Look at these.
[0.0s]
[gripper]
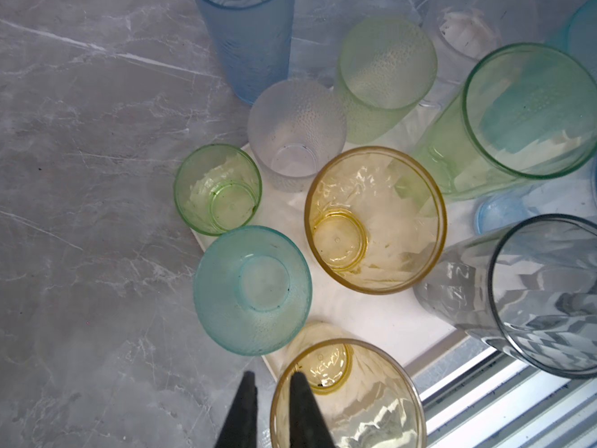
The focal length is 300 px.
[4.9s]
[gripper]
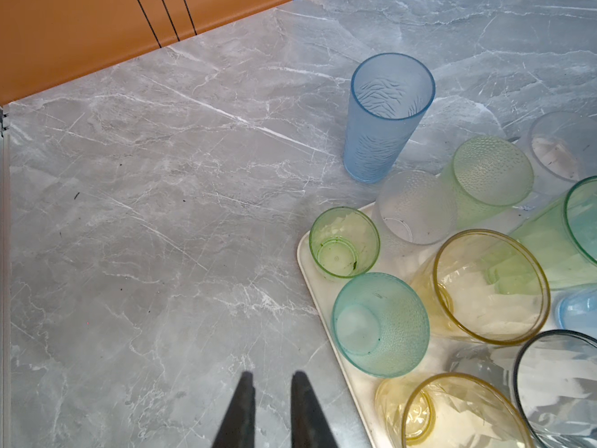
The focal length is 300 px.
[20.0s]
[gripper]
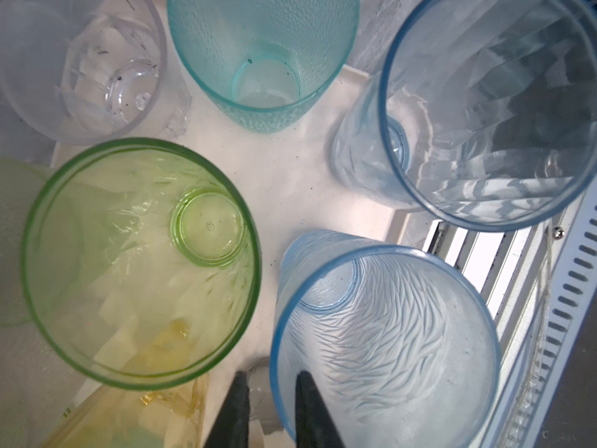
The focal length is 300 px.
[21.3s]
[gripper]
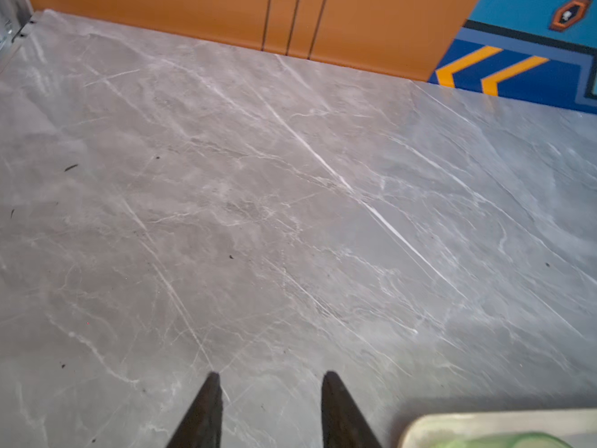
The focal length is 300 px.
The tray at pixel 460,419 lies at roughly 24.9 cm from the camera.
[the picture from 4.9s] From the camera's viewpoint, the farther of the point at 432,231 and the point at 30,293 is the point at 30,293.
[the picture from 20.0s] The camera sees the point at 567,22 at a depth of 11.3 cm.
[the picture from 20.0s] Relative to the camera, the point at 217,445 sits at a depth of 6.6 cm.
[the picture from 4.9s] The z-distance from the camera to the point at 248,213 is 42.5 cm.
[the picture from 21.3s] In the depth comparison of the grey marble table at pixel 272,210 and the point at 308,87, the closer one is the grey marble table at pixel 272,210.
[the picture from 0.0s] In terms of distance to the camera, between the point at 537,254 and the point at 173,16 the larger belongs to the point at 173,16.
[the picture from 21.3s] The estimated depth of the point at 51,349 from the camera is 20.4 cm.
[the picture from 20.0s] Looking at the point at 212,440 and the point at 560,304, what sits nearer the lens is the point at 212,440.
